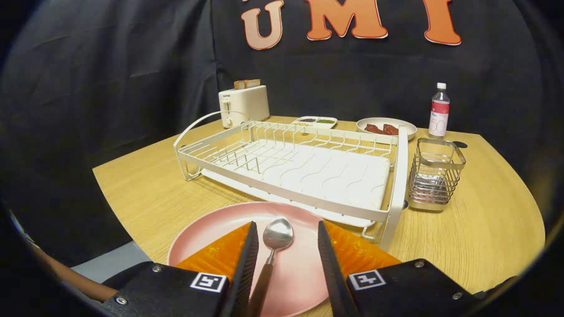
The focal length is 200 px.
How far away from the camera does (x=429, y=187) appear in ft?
0.742

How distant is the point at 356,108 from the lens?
738mm

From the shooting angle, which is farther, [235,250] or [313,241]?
[313,241]

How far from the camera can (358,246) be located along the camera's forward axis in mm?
108

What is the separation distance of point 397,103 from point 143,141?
3.841 feet

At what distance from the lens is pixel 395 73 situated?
0.593m

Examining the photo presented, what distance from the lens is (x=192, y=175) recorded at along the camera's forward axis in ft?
1.310

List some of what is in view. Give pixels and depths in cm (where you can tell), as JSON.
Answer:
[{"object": "wooden table", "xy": [478, 246]}, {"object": "single pink plate", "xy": [210, 236], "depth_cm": 23.0}]

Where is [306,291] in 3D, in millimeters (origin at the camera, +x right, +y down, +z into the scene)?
(23, 151, 159)

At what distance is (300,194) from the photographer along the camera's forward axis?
0.223 meters

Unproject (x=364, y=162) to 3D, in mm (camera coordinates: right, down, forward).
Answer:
(163, 11, 381)

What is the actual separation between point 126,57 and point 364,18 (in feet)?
3.587

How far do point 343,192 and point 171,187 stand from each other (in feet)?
1.088

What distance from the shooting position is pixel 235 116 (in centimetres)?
66.8

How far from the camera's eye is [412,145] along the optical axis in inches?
18.00

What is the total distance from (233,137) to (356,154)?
0.369m

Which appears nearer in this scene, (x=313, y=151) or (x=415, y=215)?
(x=415, y=215)

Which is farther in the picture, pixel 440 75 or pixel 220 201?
pixel 440 75
